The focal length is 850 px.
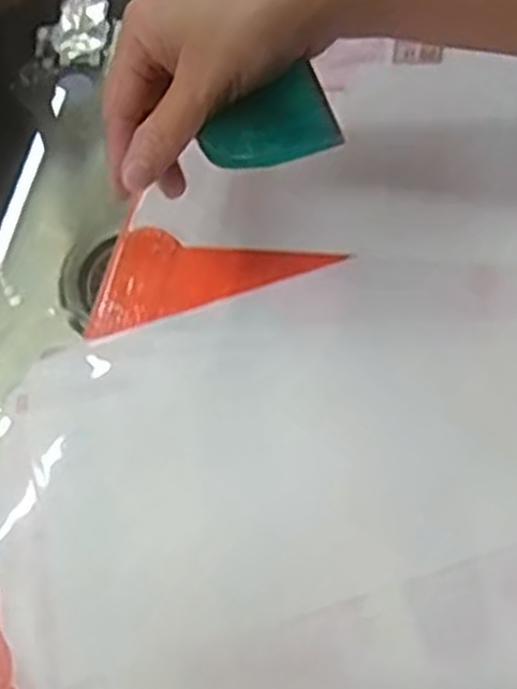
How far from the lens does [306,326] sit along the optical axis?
429 mm

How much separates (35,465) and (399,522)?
16.8 cm

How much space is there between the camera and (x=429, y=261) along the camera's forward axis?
449 mm

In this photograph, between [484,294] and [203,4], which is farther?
[484,294]

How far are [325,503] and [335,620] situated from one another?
5.1 centimetres

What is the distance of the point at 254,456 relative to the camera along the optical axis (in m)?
0.394

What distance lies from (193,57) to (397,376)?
0.173 meters

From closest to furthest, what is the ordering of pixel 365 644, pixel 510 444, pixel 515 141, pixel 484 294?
1. pixel 365 644
2. pixel 510 444
3. pixel 484 294
4. pixel 515 141

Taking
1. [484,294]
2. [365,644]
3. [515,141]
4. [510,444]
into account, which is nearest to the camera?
[365,644]

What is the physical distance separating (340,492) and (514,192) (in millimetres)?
196

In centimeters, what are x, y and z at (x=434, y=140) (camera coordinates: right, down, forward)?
(10.0, -11.6, 49.4)

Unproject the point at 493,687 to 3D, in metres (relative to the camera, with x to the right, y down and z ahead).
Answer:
(0.091, 0.134, 0.339)

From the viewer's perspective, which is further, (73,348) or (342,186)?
(342,186)

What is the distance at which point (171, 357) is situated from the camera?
0.423m

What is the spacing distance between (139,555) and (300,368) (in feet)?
0.387

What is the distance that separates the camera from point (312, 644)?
349 millimetres

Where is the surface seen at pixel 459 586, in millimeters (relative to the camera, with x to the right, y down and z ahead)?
(82, 100, 358)

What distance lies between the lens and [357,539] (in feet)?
1.214

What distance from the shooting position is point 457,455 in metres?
0.390

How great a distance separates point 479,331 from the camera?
0.425 m

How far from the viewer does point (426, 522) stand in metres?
0.373

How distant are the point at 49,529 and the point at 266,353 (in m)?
0.134
